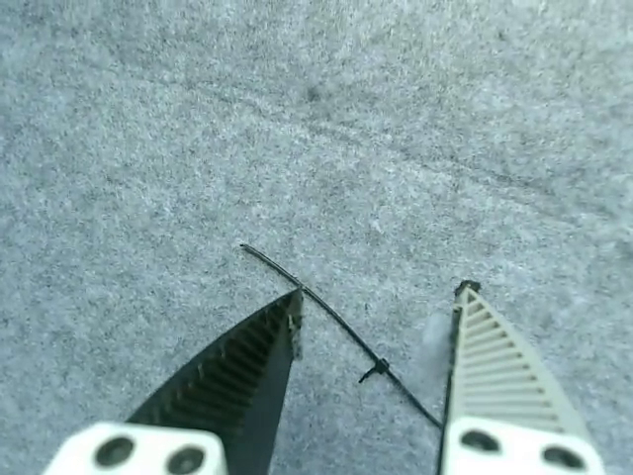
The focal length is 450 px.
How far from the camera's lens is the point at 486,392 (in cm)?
8.8

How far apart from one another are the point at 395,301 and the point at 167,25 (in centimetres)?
14.3

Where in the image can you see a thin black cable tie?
[361,343]

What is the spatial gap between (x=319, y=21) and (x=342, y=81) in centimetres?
2.4

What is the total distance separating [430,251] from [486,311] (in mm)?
55

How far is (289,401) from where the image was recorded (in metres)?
0.190

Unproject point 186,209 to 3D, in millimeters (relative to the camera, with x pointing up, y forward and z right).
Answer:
(12, 189, -55)

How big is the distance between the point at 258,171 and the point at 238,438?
11.7cm

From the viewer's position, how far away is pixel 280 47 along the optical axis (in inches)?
6.78

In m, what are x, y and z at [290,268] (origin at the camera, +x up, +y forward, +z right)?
(-0.013, 0.183, -0.011)

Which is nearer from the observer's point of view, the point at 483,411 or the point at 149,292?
the point at 483,411

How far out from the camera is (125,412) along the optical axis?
20.9cm

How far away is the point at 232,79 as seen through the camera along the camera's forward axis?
7.00 inches

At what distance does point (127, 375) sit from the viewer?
20.6 centimetres

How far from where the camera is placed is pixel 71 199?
20.1 cm

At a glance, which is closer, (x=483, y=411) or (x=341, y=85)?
(x=483, y=411)

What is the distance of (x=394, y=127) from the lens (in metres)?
0.167

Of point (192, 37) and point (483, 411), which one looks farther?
point (192, 37)
